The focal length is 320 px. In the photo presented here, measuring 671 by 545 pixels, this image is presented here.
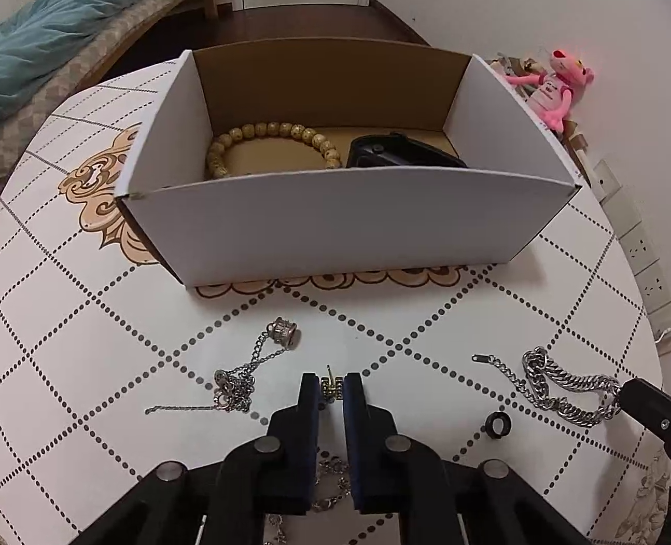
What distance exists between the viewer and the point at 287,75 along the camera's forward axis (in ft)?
0.54

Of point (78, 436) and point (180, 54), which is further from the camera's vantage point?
point (180, 54)

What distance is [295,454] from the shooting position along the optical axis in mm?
74

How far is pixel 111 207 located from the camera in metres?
0.17

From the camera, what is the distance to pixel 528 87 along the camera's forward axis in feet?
1.98

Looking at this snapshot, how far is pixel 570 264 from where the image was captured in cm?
17.3

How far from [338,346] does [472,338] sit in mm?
67

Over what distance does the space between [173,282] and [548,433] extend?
0.21 metres

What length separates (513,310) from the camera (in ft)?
0.50

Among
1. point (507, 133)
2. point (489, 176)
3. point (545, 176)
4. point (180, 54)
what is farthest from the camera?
point (180, 54)

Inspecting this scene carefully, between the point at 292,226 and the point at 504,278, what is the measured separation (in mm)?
122

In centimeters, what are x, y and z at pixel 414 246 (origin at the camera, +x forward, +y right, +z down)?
(13.8, 3.5, -1.2)

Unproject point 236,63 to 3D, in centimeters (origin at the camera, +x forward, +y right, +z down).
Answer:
(15.1, -5.7, -12.4)

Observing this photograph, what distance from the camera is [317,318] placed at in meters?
0.14

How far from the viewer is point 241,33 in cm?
128.8

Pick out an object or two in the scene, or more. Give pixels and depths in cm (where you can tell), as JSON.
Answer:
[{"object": "heavy curb chain", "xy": [554, 386]}, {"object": "small gold earring", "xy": [330, 386], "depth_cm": 12.9}, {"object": "white table", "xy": [66, 350], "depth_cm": 12.2}, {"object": "cardboard box", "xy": [337, 227], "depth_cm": 11.7}]

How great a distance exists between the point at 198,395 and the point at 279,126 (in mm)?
167

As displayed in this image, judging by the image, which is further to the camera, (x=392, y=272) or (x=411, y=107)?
(x=411, y=107)
